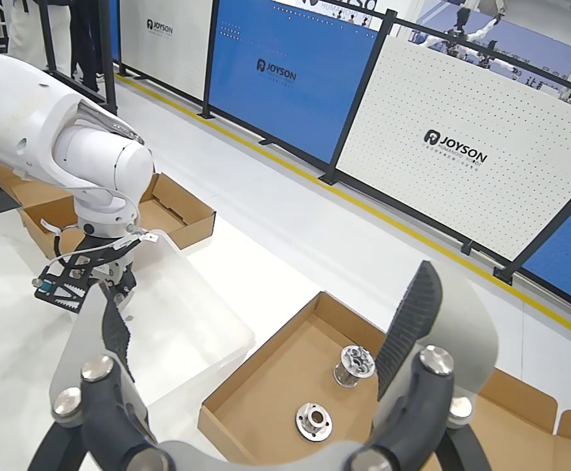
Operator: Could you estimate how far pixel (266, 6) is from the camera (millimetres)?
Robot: Approximately 2156 millimetres.
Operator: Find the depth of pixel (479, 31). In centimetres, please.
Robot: Approximately 360.8 centimetres.
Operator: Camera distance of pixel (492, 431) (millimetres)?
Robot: Approximately 434 millimetres.
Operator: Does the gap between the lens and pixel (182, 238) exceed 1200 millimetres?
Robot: No.
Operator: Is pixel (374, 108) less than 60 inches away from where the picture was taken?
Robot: No.
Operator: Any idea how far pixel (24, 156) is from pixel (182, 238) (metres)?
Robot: Approximately 0.356 metres.
